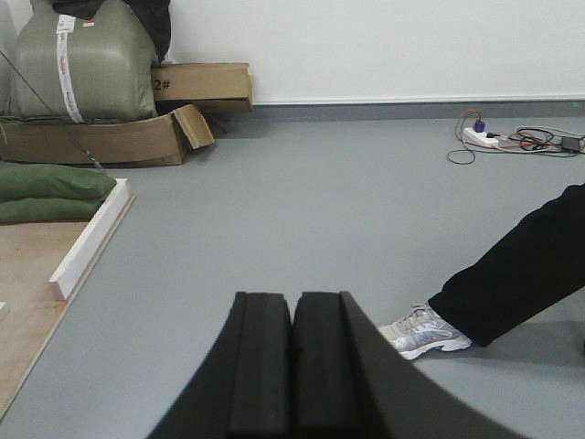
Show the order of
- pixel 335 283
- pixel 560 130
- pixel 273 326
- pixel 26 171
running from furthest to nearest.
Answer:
pixel 560 130, pixel 26 171, pixel 335 283, pixel 273 326

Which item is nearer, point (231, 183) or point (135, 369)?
point (135, 369)

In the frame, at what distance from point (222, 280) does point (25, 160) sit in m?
1.387

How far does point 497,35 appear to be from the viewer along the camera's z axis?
7.831 feet

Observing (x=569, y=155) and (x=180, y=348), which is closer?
(x=180, y=348)

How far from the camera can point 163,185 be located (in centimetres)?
206.0

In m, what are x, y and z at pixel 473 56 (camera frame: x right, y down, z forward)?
(0.971, -0.793, 2.451)

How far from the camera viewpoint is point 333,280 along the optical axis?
1480mm

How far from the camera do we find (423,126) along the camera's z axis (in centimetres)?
255.9

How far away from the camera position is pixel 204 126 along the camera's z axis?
91.87 inches

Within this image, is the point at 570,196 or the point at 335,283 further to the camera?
the point at 335,283

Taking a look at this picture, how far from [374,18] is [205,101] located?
0.965 metres

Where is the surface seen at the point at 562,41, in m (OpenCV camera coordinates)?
(1.421, -0.853, 2.401)

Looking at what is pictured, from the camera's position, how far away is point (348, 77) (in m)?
2.526

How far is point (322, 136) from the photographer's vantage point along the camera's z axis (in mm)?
2468

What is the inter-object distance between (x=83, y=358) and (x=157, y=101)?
1.416m

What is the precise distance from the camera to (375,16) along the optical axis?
2.343 metres

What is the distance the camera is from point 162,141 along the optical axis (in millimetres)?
2134

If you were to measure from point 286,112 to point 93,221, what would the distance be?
1.341 m

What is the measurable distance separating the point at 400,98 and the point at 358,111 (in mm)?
244

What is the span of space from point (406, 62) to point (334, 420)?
259.7 cm

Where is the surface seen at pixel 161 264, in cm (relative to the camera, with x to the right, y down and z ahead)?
(-44.8, 20.9, 156.8)

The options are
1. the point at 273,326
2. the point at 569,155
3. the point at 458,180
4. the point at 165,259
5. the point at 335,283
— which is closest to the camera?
the point at 273,326
